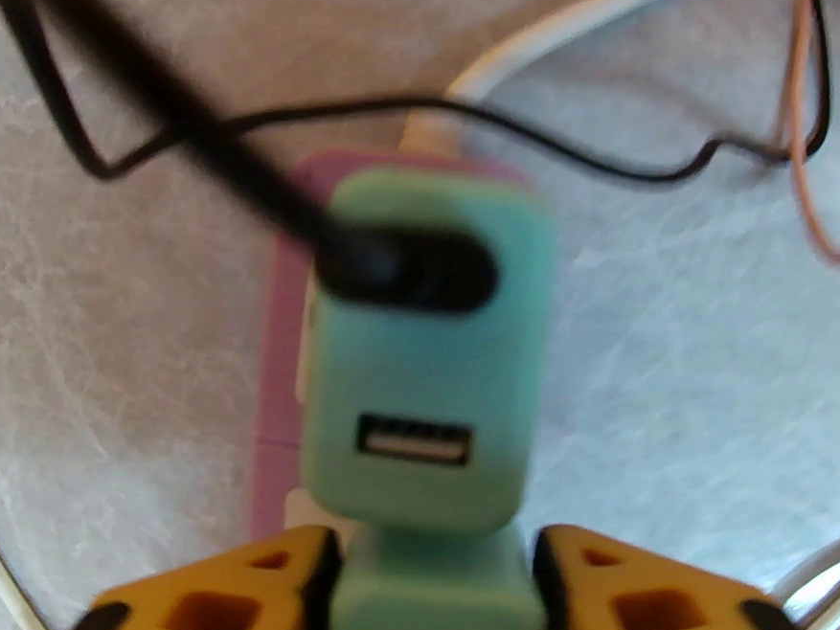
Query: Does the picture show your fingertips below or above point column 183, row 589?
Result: above
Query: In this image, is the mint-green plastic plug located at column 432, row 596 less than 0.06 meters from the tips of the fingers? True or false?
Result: true
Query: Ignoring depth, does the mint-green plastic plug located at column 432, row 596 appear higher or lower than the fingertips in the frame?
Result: lower
